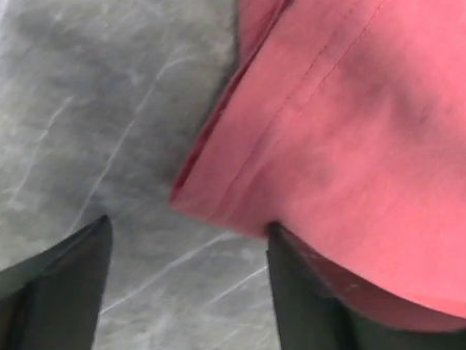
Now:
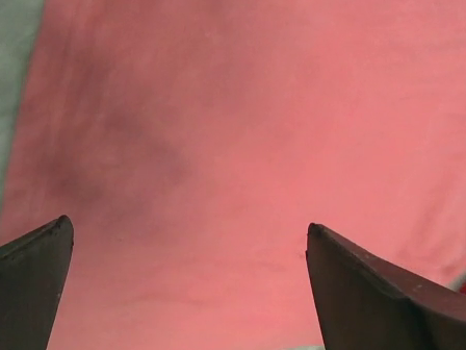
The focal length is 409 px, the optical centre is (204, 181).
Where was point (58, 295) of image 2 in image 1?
on the gripper
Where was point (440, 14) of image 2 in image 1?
out of view
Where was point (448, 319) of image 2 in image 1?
on the gripper
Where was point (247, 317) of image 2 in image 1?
out of view
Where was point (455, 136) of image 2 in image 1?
out of view
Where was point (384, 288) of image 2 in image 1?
on the gripper
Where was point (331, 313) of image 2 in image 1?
on the gripper
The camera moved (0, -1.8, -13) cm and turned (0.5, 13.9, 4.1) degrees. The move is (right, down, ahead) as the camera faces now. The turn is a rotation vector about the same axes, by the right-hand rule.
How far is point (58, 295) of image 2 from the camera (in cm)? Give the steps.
Same point in image 1: it moves with the camera, so can't triangulate
Estimated depth ≈ 13.7 cm
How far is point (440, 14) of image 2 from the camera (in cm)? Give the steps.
Same point in image 1: out of view, so can't triangulate
Estimated depth ≈ 33.7 cm
